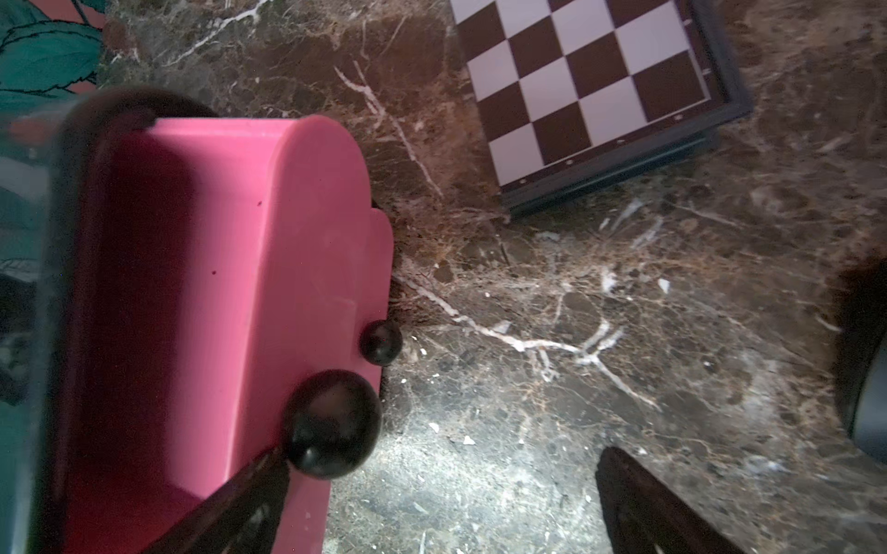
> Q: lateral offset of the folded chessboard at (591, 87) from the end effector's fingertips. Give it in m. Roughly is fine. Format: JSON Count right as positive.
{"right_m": 0.09}
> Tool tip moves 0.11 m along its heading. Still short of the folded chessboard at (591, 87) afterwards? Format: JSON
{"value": true}
